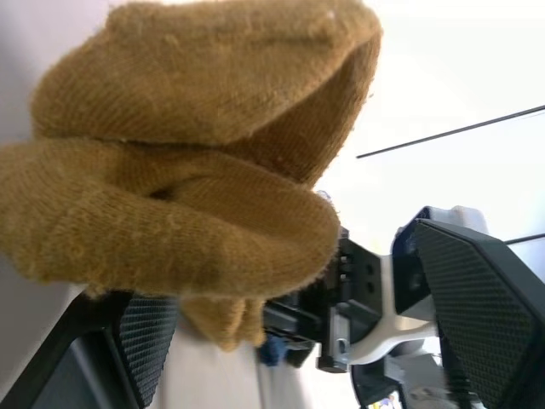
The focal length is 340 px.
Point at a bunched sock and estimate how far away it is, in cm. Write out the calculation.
Location: (186, 169)
Endpoints: (31, 117), (316, 180)
Span in pixels = √((316 − 31)² + (180 − 117)²) = 292 px
Actual span ≈ 6.3 cm
Distance from the camera = focal length × actual span ÷ span in pixels = 340 × 6.3 ÷ 292 = 7.3 cm
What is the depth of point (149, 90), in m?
0.061
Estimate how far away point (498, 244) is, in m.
0.072
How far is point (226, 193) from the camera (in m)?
0.070
